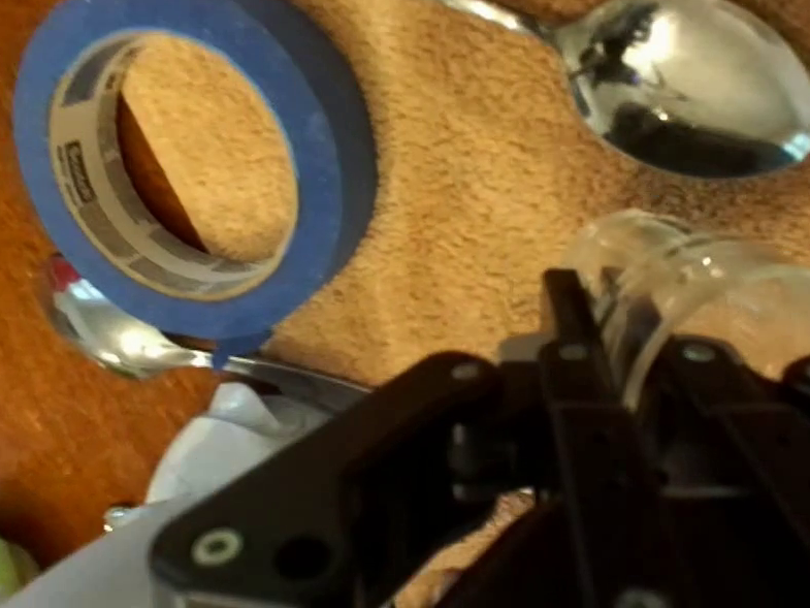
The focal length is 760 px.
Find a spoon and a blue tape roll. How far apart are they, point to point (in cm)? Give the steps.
Spoon: at (694, 93), depth: about 18.3 cm
Blue tape roll: at (208, 296), depth: about 22.8 cm
Difference across the image: about 14.2 cm
Depth difference = 22.8 - 18.3 = 4.5 cm
Distance = sqrt(difference across the image^2 + depth difference^2) = sqrt(14.2^2 + 4.5^2) = 14.9 cm
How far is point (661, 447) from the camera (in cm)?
12.8
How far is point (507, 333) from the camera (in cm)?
23.3
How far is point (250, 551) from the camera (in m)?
0.084
